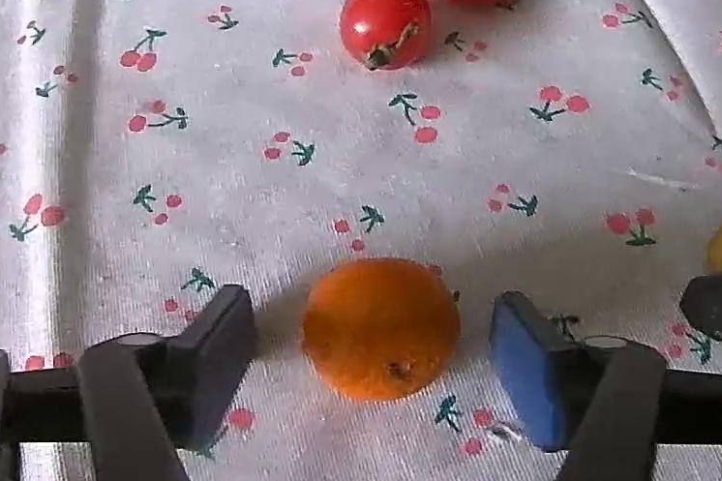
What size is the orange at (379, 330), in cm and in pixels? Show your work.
Actual span: about 3.1 cm
Endpoints: (301, 330), (460, 330)
Apparent span = 460 - 301 = 159 px
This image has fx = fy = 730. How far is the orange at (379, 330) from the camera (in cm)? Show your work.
Distance from the camera = focal length * actual span / apparent span = 730 * 3.1 / 159 = 14.2 cm
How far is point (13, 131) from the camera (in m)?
0.199
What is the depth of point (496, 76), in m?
0.215
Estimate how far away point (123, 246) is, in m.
0.177
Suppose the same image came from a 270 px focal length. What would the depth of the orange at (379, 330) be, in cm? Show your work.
Distance from the camera = focal length * actual span / apparent span = 270 * 3.1 / 159 = 5.3 cm
